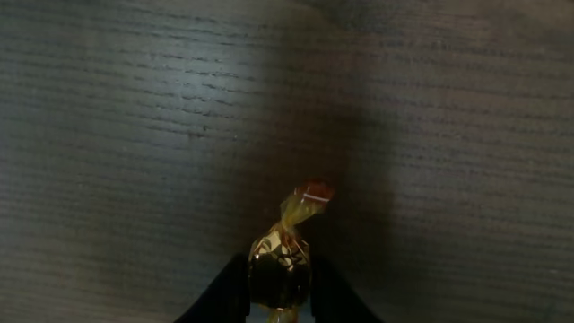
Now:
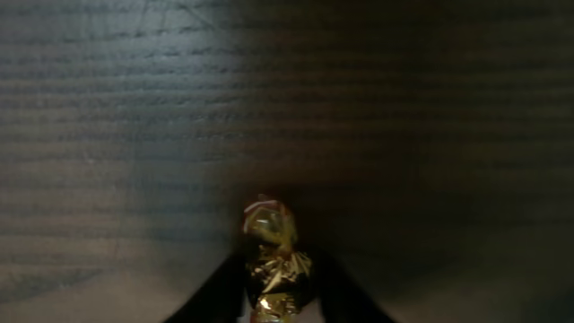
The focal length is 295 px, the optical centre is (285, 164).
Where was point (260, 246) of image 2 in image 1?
moved
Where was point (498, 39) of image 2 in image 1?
out of view
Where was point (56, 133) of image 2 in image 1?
out of view
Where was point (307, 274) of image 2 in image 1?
moved
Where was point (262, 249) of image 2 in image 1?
moved
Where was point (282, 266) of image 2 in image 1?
moved
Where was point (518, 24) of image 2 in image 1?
out of view
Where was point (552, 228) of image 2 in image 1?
out of view
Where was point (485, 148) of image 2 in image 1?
out of view
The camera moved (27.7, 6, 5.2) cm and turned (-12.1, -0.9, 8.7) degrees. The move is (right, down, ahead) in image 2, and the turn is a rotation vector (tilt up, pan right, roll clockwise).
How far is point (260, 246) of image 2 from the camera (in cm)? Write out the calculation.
Same point in image 1: it moved, so can't triangulate
Depth ≈ 8.4 cm
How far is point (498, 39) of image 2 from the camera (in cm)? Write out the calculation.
Same point in image 1: out of view, so can't triangulate
Depth ≈ 6.9 cm
